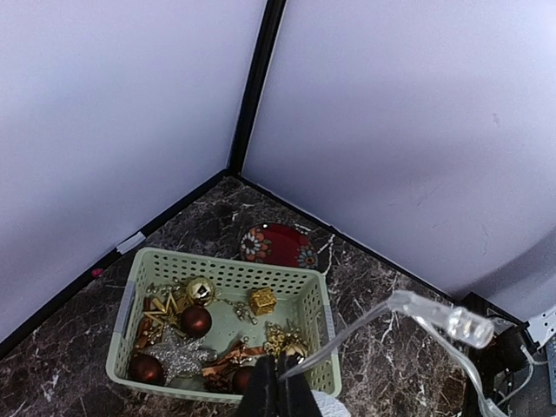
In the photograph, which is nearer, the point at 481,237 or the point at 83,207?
the point at 83,207

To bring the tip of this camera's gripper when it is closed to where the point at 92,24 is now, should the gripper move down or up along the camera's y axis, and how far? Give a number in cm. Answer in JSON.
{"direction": "up", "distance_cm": 27.0}

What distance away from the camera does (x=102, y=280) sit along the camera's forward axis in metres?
0.445

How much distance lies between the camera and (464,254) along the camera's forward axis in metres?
0.609

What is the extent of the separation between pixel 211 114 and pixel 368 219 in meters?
0.438

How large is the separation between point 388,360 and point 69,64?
2.163ft

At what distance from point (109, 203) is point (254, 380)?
1.529ft

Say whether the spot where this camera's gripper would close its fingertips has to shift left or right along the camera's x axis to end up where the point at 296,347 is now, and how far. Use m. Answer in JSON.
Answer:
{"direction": "right", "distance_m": 0.036}

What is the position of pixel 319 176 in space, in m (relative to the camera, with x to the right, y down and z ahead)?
(0.118, -0.079, 0.711)

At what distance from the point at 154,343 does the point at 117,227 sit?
0.229m

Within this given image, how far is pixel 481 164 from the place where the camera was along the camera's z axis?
1.634ft

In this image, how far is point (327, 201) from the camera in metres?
0.734

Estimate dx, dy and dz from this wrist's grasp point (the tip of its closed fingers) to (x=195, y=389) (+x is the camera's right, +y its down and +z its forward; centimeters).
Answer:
(-10.8, 19.8, 26.4)

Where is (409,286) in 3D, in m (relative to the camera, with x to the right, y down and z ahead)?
(0.315, 0.173, 0.611)

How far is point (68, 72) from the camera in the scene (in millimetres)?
269

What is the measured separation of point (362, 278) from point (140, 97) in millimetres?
539

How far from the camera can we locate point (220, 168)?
0.767 metres

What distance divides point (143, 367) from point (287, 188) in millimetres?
560

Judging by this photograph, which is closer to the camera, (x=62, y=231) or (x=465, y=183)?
(x=62, y=231)

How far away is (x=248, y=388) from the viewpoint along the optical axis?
0.070 m

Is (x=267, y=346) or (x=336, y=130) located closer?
(x=267, y=346)

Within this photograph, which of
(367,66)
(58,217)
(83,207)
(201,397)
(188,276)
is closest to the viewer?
(201,397)

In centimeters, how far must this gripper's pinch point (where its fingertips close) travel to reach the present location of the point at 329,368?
31.9

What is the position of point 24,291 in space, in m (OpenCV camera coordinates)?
(-0.379, 0.126, 0.338)

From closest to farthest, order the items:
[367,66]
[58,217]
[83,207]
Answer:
[58,217] < [83,207] < [367,66]

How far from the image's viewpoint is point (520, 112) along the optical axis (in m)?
0.405

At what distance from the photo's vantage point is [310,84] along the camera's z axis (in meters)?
0.605
